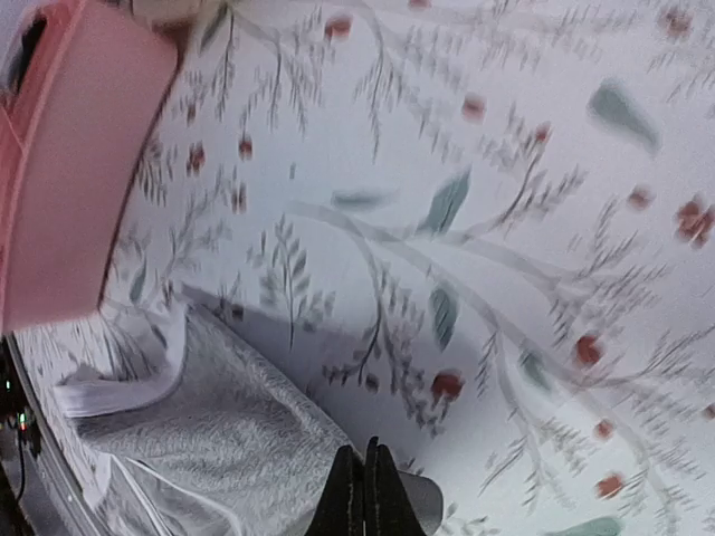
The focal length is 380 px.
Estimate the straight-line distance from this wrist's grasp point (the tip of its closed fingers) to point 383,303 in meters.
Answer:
0.07

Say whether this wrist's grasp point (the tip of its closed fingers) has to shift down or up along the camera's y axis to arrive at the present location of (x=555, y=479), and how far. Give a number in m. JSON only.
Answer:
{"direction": "down", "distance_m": 0.028}

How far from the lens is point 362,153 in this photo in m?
0.15

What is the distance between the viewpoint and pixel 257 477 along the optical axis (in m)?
0.17

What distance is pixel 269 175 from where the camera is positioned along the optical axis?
0.17m

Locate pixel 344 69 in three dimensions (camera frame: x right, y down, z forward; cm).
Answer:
(-0.7, -8.8, 15.6)

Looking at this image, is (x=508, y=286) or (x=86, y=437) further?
(x=86, y=437)

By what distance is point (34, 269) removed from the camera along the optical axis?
179mm

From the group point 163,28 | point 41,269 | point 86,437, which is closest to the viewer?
point 86,437

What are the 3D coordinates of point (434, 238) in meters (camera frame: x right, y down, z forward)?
(0.027, -0.010, 0.139)

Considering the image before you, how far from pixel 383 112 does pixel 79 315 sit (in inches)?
10.04

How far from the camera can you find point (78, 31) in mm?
138

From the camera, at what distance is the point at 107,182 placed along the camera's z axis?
0.21 m

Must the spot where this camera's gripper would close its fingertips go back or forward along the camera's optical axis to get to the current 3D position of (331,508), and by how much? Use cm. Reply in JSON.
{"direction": "back", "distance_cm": 3.0}

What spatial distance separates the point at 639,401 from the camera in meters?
0.10

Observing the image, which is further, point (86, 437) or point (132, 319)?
point (132, 319)

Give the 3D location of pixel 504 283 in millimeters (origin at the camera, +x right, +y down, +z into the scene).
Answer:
(51, 6, 127)

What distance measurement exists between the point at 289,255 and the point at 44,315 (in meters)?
0.19

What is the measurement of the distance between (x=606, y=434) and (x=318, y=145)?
6.48 inches

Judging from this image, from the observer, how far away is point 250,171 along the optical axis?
0.18 metres

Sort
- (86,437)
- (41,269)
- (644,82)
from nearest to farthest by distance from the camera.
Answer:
(644,82)
(86,437)
(41,269)

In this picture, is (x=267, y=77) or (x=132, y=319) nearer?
(x=267, y=77)

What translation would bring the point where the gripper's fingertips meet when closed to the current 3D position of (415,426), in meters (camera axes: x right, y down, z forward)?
(0.020, 0.011, 0.047)

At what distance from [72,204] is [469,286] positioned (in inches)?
9.08

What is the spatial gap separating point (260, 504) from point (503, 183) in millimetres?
192

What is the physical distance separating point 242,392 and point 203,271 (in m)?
0.07

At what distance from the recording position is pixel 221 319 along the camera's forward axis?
185mm
